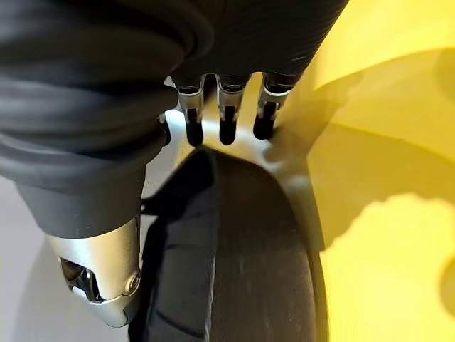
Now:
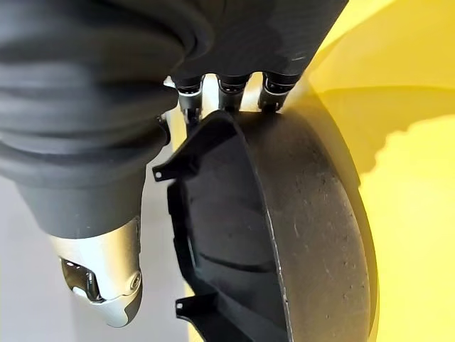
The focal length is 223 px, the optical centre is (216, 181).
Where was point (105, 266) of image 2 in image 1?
on the gripper
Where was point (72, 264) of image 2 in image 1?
on the gripper
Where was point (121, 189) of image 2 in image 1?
on the gripper
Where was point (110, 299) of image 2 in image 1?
on the gripper
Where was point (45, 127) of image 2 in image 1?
on the gripper
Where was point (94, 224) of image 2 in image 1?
on the gripper
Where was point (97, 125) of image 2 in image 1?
on the gripper
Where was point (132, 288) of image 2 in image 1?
on the gripper
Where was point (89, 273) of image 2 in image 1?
on the gripper
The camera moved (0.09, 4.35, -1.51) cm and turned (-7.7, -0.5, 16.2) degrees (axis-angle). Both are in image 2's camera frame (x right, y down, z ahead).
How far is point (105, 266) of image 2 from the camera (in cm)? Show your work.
In image 1: it moves with the camera, so can't triangulate
Depth ≈ 8.0 cm
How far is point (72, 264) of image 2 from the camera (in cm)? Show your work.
In image 1: it moves with the camera, so can't triangulate
Depth ≈ 7.8 cm
